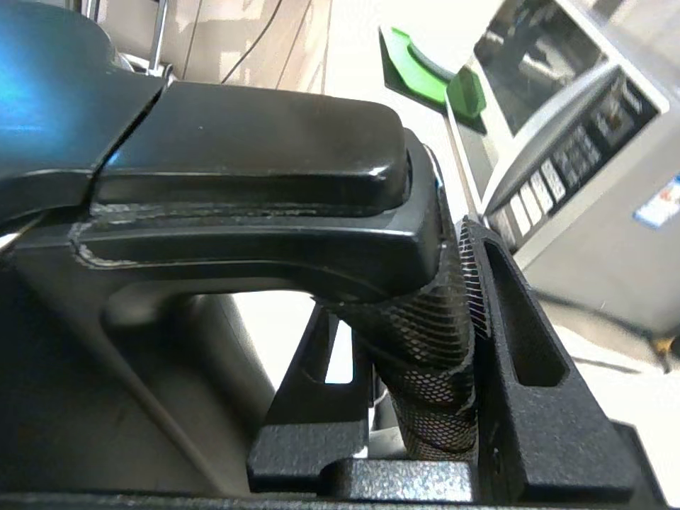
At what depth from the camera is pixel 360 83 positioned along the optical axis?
88.8 cm

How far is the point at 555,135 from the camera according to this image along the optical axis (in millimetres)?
527

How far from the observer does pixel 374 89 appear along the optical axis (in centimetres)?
89.3

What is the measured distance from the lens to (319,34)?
56.24 inches

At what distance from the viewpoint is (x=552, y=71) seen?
0.571 meters

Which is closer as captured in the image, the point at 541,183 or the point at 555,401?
the point at 555,401

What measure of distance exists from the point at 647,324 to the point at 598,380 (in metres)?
0.209

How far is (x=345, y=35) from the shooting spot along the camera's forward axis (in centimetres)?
100.8

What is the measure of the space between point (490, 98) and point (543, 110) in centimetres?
20.4

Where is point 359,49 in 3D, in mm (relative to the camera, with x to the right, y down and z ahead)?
(44, -448, 989)

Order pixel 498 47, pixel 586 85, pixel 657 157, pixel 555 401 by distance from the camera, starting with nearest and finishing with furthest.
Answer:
pixel 555 401 < pixel 657 157 < pixel 586 85 < pixel 498 47

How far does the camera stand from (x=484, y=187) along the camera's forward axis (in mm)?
679

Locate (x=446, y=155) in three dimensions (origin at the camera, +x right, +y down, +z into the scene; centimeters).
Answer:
(19.2, -17.8, 80.2)

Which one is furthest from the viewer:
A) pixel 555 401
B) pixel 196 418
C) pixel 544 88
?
pixel 544 88

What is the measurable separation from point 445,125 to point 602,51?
412 mm

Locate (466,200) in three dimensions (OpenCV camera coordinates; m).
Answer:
(0.207, -0.088, 0.727)

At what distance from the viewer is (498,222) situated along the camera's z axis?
60.1 cm

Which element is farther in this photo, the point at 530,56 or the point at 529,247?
the point at 530,56

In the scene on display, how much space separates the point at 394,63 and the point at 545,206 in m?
0.577

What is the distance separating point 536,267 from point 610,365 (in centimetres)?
15.9

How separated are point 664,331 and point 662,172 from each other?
1.155ft

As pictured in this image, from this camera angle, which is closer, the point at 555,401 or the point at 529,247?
the point at 555,401

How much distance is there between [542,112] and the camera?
54.1cm
